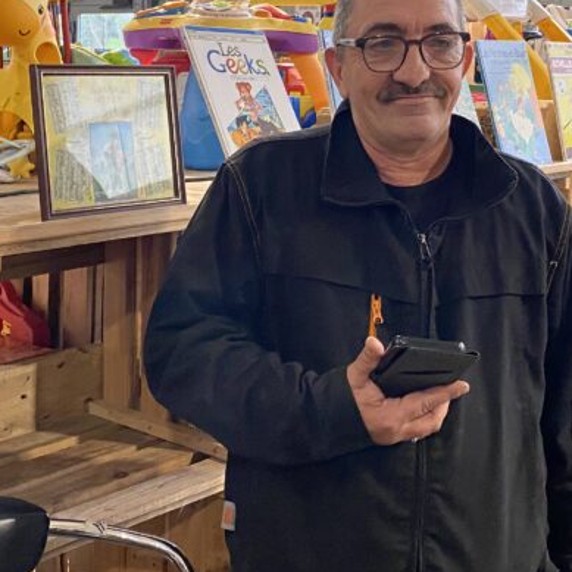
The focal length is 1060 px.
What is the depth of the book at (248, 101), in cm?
223.0
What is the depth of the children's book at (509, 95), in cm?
275.0
